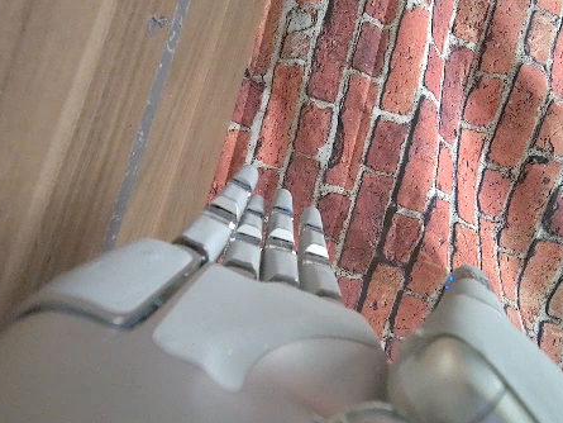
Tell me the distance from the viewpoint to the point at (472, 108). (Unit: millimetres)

540

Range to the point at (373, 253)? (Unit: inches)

20.6

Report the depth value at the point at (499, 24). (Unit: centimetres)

51.6

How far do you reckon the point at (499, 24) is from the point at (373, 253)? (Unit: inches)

19.0

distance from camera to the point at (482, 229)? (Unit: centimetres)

53.4

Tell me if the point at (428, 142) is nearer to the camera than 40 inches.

Yes

